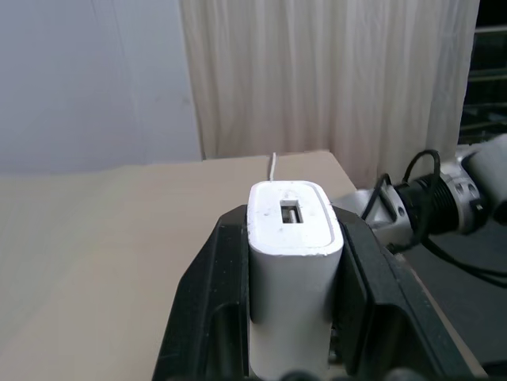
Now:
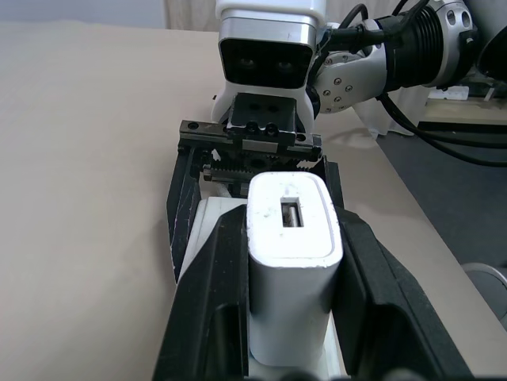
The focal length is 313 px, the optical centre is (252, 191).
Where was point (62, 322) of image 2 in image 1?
out of view
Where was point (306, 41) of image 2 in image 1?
hidden
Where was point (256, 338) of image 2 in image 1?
moved
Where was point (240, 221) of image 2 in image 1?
on the gripper
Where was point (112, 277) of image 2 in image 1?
out of view
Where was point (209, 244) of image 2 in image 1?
on the gripper
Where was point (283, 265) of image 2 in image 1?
moved
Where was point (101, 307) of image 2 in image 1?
out of view
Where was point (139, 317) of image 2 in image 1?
out of view
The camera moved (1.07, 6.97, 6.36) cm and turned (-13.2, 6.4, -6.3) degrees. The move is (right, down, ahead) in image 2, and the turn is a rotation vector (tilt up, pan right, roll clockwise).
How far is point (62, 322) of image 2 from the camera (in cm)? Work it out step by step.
In image 1: out of view, so can't triangulate
Depth by eye ~ 13.8 cm
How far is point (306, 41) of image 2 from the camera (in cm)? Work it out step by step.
In image 1: hidden, so can't triangulate
Depth by eye ~ 12.3 cm
